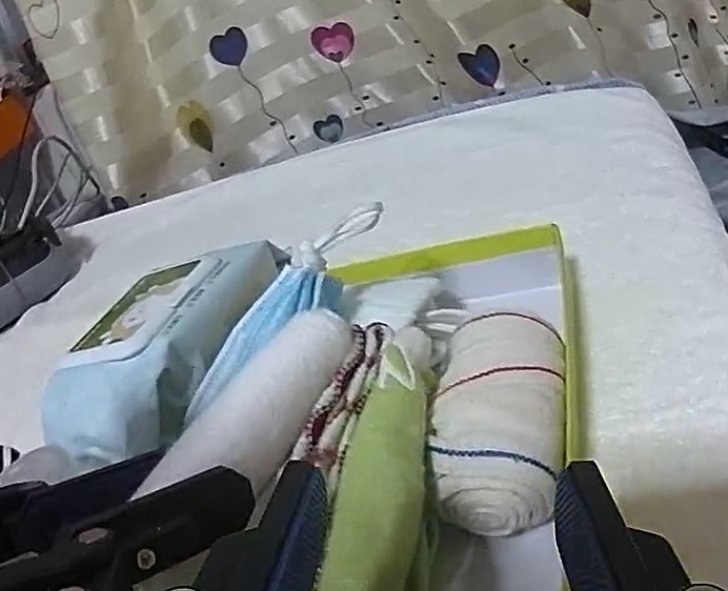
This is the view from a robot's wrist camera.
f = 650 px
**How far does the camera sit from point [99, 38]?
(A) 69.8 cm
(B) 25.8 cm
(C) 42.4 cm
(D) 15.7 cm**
A

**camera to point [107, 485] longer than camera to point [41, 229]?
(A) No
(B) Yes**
A

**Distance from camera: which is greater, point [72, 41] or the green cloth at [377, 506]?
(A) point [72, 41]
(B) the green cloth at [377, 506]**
A

